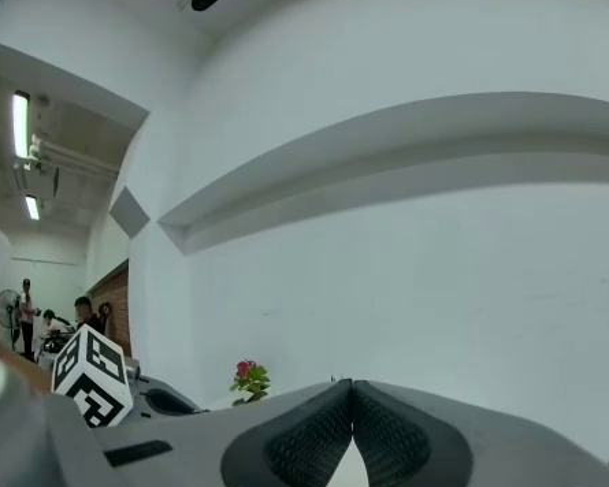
The z-distance from the camera to the point at column 345, row 301 is 54 cm.
In terms of distance to the camera, between the point at column 233, row 341 and the point at column 174, row 189 the larger belongs to the point at column 174, row 189.
The camera's distance to the point at column 453, row 380 comes out to 34 cm.
The vector from the point at column 353, row 166 to the point at column 320, row 122 has a length of 18 cm.
Between the point at column 320, row 122 and the point at column 244, row 319, the more distant from the lens is the point at column 244, row 319.
The Euclidean distance from the point at column 345, row 301 to the point at column 244, row 319 measures 41 cm.
Looking through the camera, the point at column 353, row 166 is about 63 cm away.
